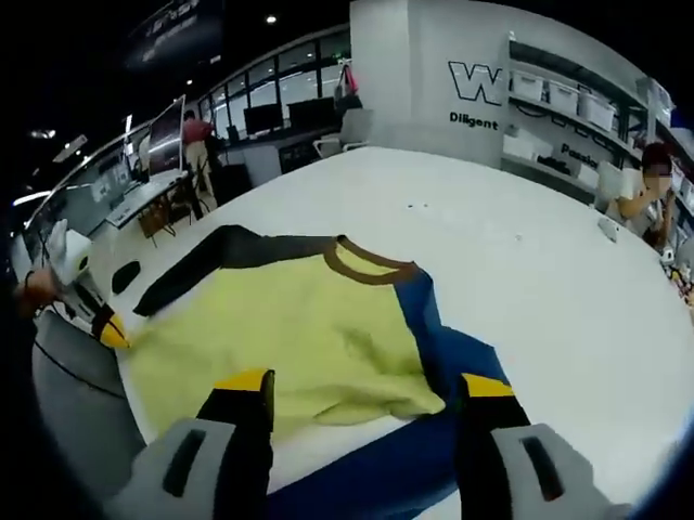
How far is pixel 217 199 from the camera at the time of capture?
2218 millimetres

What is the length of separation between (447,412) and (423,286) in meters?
0.154

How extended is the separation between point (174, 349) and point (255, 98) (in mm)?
5063

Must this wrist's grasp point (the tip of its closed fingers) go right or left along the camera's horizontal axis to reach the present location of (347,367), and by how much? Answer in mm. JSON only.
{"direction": "left", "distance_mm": 23}

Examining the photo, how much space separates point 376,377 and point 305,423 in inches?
2.95

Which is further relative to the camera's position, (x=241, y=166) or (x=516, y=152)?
(x=241, y=166)

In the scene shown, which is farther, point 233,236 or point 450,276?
point 233,236

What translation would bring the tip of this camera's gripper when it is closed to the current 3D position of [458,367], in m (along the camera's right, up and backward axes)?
(0.067, -0.022, -0.032)

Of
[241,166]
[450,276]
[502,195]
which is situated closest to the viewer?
[450,276]

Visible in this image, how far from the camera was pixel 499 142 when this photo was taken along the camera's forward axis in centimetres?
138.7

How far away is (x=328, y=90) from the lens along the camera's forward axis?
266.8 cm

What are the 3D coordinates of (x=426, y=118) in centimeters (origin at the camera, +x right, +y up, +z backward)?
(73.3, 168.4, -204.1)

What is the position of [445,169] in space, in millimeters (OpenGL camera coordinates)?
(292, 350, -695)

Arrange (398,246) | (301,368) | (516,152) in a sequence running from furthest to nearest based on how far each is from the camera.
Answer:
(516,152) → (398,246) → (301,368)

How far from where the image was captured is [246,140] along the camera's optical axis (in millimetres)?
2152

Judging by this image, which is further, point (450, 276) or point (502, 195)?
point (502, 195)

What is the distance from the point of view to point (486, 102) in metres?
1.594

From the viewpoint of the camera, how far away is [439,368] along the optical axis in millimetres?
166

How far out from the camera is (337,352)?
0.214 m

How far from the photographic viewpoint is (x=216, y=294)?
26.9cm

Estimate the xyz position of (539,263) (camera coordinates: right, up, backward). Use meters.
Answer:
(0.306, 0.012, -0.303)

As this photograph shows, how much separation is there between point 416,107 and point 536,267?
2429mm

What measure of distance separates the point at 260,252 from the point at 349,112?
2.203m

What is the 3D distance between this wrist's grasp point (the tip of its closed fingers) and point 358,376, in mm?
75

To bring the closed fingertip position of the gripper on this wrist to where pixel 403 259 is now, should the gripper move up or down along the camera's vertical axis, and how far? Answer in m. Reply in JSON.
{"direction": "up", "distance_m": 0.072}

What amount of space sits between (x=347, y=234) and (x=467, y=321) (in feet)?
0.773

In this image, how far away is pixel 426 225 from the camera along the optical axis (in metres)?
0.395
